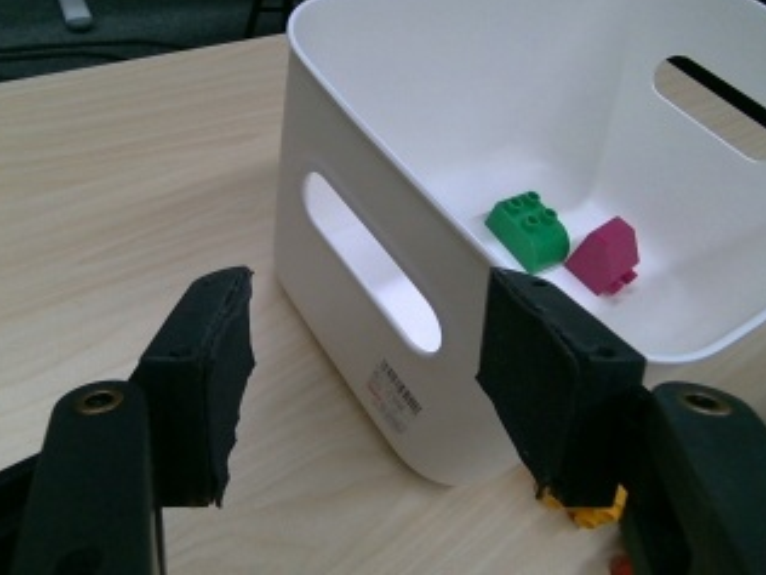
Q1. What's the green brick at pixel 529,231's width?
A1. approximately 53 millimetres

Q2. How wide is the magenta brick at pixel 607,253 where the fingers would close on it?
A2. approximately 43 millimetres

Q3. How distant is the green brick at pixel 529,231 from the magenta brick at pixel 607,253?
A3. approximately 47 millimetres

